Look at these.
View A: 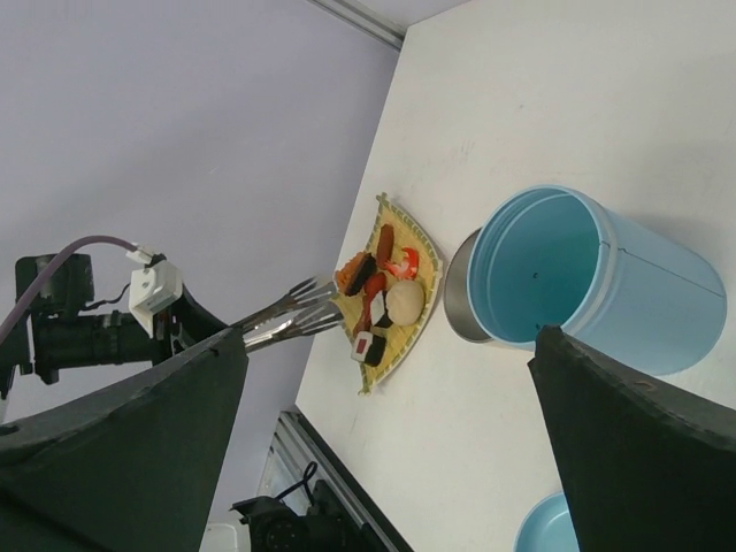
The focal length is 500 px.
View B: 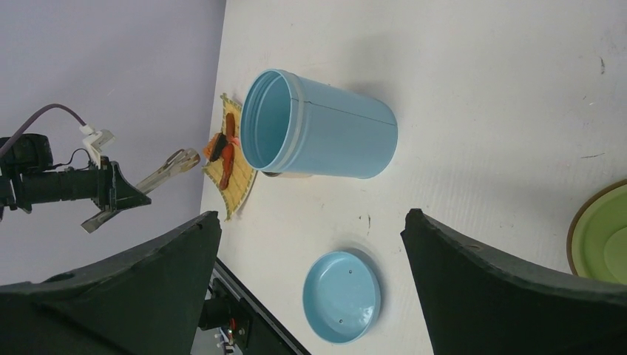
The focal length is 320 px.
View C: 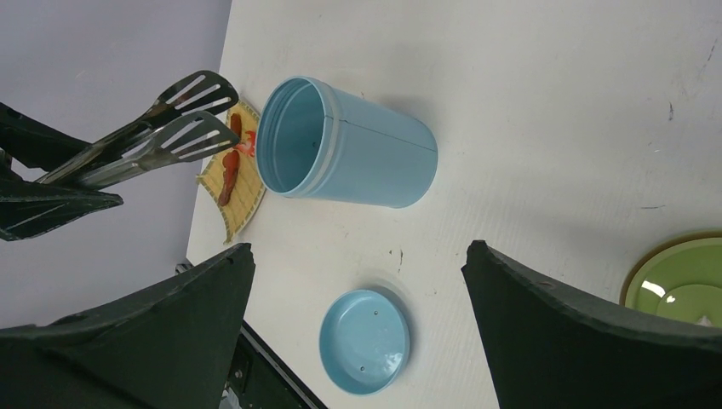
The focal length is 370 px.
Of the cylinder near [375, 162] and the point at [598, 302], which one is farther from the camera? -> The cylinder near [375, 162]
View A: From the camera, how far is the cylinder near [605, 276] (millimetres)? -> 264 millimetres
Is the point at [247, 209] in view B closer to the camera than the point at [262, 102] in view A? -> Yes
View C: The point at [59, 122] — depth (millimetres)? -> 687 millimetres
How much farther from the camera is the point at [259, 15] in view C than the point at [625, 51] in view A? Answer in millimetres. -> 233 millimetres
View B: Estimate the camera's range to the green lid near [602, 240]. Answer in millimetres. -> 225 millimetres
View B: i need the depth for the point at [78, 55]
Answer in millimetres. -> 705 millimetres
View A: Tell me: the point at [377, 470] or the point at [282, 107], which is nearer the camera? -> The point at [377, 470]
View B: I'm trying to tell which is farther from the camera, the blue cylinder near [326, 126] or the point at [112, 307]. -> The blue cylinder near [326, 126]
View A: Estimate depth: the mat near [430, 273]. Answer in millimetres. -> 624 millimetres
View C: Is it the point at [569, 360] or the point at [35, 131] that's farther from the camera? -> The point at [35, 131]
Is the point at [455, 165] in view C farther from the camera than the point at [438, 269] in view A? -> No
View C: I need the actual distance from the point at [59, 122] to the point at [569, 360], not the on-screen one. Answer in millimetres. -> 888 millimetres
